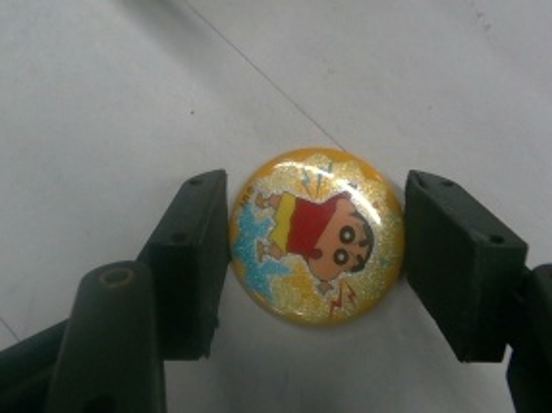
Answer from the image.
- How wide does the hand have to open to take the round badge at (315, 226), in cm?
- 3.7 centimetres.
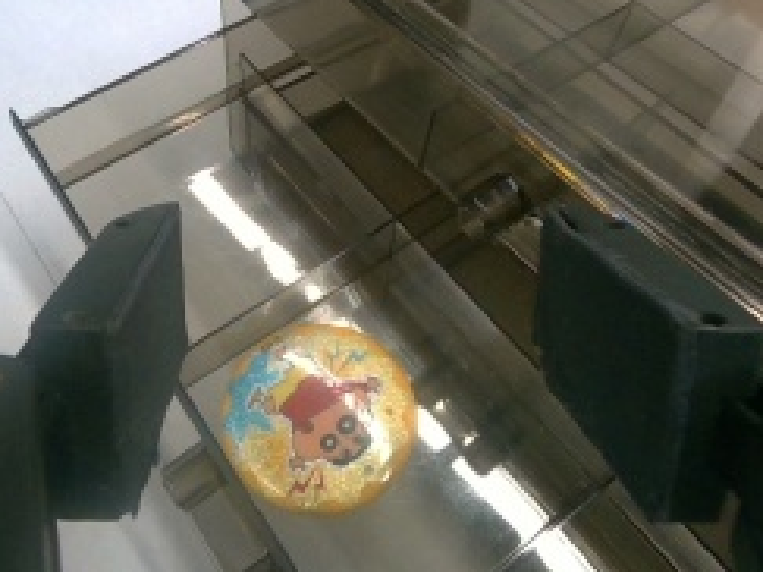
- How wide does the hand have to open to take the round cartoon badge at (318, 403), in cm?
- 4.1 centimetres.
